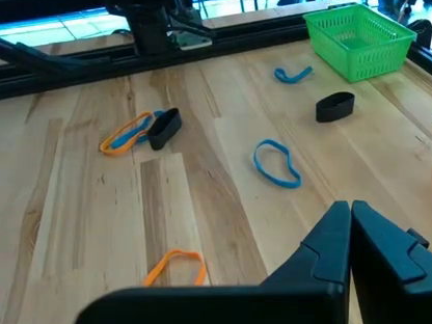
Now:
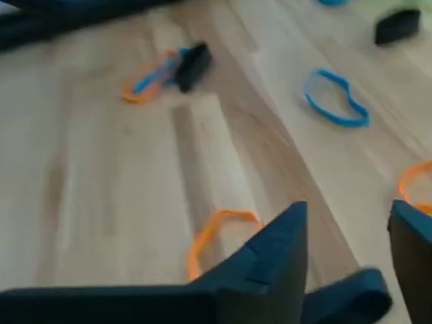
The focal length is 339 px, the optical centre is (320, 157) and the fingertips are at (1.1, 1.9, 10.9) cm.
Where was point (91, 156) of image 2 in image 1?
[67, 199]
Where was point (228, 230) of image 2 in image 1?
[177, 267]
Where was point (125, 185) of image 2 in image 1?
[94, 226]
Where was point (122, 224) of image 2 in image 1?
[87, 259]
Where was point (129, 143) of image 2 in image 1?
[102, 190]
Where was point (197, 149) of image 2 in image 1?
[159, 198]
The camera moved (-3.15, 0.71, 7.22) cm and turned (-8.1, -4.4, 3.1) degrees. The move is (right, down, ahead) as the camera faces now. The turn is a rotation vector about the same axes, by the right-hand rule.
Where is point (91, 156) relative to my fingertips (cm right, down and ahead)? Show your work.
Same point in image 1: (67, 199)
Lens distortion: small, but the parallax is too slight for a reliable depth
Depth ≈ 27.6 cm
Right of the camera ≈ -18.9 cm
Down from the camera ≈ -0.1 cm
Offset = (right, down, depth) - fingertips = (-18.9, -0.1, 27.6) - (1.1, 1.9, 10.9) = (-20.0, -2.0, 16.7) cm
Between the fingers? no
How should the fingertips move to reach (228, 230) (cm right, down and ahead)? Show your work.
Same point in image 1: (177, 267)
Lens distortion: small, but the parallax is too slight for a reliable depth
Depth ≈ 21.8 cm
Right of the camera = (x - centre x) × depth / focal length = (228 - 320) × 21.8 / 339 = -5.9 cm
Down from the camera = (y - centre y) × depth / focal length = (230 - 157) × 21.8 / 339 = 4.7 cm
Offset = (right, down, depth) - fingertips = (-5.9, 4.7, 21.8) - (1.1, 1.9, 10.9) = (-7.0, 2.8, 10.9) cm
Between the fingers? no
